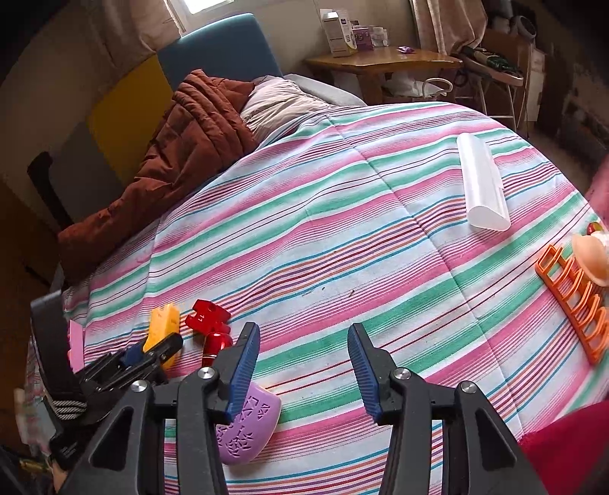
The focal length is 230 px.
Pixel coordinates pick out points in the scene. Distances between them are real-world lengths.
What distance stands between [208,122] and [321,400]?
17.28 inches

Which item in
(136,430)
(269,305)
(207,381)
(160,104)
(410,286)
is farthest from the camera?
(160,104)

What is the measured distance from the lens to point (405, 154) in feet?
0.86

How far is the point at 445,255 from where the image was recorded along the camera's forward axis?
0.18m

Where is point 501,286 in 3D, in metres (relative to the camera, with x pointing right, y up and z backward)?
(0.174, -0.018, -0.150)

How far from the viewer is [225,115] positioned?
0.36 m

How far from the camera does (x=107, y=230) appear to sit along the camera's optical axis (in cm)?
29.8

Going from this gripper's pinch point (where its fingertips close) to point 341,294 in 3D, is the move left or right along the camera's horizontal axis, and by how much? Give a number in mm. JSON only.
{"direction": "right", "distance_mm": 31}

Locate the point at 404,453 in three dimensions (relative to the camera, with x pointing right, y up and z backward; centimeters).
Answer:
(2.6, -4.7, -4.1)

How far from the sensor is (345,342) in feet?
0.56

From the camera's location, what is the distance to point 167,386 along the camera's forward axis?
0.216ft

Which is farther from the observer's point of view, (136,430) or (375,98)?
(375,98)

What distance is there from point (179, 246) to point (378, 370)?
291 millimetres

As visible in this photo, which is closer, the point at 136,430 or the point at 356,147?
the point at 136,430

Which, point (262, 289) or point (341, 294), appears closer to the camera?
point (341, 294)

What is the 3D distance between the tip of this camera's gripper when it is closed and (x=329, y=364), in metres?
0.06

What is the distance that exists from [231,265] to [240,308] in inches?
2.09

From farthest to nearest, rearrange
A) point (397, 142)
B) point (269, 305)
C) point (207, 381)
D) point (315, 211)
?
point (397, 142)
point (315, 211)
point (269, 305)
point (207, 381)

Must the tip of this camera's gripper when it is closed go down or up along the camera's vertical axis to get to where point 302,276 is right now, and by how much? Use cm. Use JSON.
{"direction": "up", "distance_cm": 2.7}

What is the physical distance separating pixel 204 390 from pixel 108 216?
40.7 cm

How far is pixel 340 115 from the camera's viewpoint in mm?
340

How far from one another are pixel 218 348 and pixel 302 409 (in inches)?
3.22

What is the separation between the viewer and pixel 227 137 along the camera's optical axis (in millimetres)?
345

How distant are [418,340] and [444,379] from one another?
0.04 meters

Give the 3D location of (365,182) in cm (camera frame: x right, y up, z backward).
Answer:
(7.2, 9.7, -25.3)

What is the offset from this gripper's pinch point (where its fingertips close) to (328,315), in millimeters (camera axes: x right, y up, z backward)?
(20, -4, -58)

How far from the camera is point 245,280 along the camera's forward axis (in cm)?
23.0
